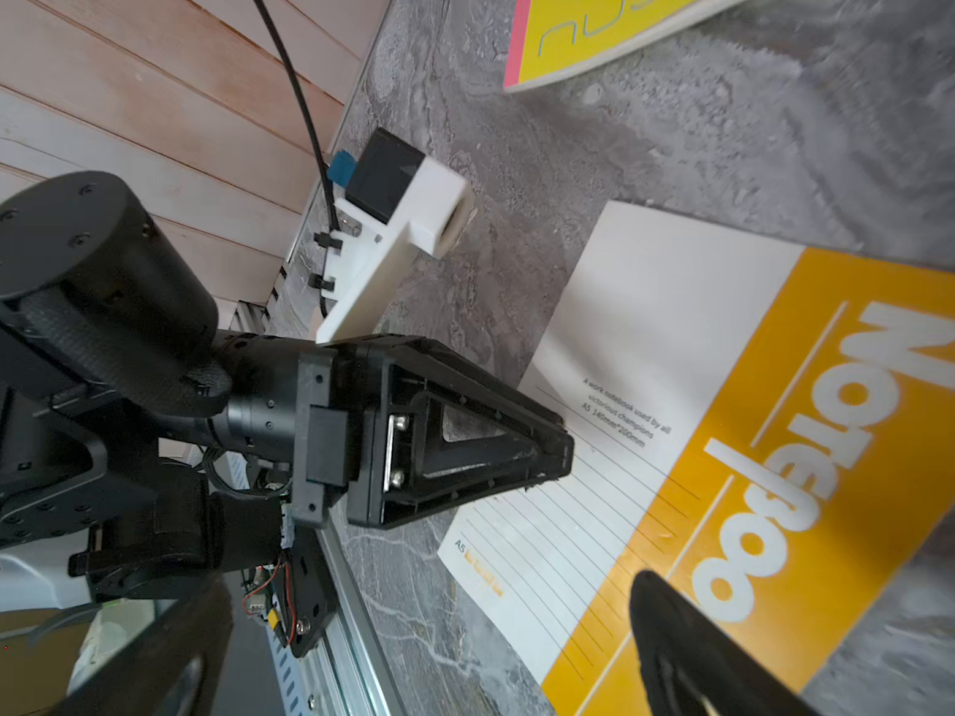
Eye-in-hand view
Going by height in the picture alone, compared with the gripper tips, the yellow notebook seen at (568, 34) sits higher.
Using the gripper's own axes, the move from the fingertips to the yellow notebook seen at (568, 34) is 7 cm to the right, 13 cm up and 20 cm forward.
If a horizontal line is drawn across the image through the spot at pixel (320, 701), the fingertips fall above it.
